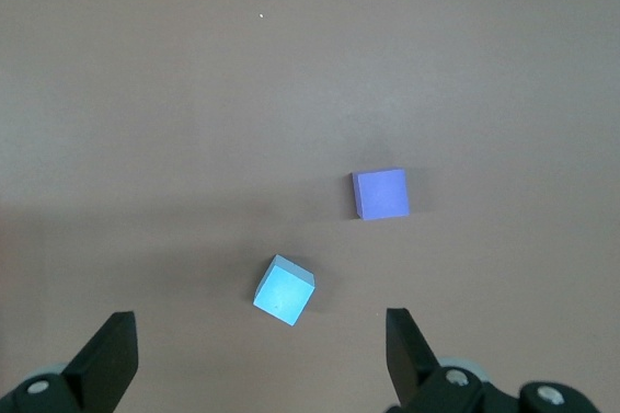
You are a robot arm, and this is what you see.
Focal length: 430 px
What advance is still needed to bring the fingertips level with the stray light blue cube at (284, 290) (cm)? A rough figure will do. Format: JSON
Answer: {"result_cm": 37}
